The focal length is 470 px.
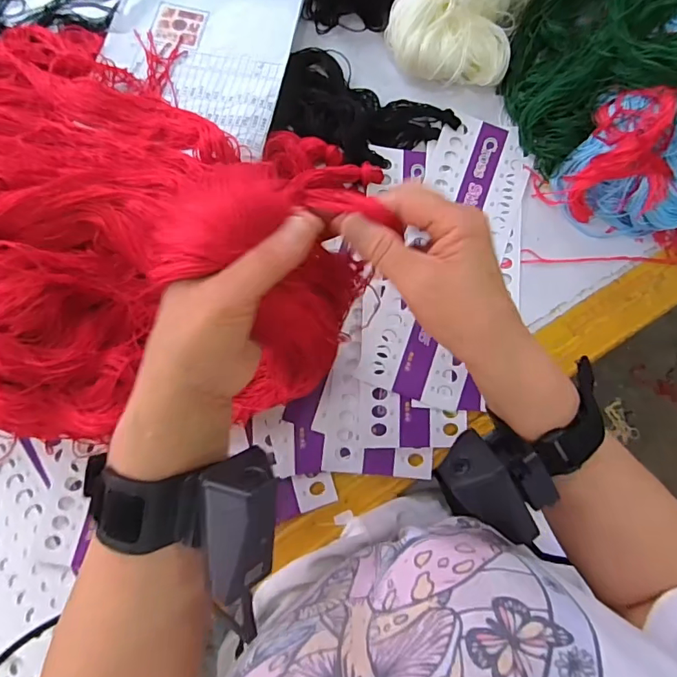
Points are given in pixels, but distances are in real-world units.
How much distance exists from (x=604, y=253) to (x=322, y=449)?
0.28 metres

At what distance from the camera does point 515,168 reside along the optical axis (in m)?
0.38

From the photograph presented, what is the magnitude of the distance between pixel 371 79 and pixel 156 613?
15.62 inches

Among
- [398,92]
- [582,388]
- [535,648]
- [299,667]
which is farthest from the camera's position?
[398,92]

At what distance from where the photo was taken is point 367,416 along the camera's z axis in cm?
38.8

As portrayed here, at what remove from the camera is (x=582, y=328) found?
38.4cm

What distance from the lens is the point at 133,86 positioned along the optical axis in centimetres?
36.5

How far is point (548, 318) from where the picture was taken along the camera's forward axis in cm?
38.5

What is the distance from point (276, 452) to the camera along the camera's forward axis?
39.5 cm

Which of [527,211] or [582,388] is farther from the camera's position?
[527,211]

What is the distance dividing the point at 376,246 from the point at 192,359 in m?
0.10

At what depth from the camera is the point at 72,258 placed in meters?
0.35

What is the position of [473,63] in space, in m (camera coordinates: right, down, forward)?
(0.116, -0.236, 0.359)

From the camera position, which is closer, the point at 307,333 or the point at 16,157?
the point at 307,333

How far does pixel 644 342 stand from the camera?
1.07m

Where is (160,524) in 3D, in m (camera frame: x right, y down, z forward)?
(-0.083, 0.084, 0.258)

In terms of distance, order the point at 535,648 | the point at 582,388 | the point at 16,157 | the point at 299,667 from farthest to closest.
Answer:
1. the point at 16,157
2. the point at 582,388
3. the point at 299,667
4. the point at 535,648

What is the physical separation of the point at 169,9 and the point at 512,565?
1.547 ft

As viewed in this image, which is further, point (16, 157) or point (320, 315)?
point (16, 157)

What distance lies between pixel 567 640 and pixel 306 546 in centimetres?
22.5

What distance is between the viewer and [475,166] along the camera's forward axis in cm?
38.0

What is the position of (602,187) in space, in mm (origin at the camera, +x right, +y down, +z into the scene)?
(220, -126, 359)

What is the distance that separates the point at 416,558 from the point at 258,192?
200 millimetres
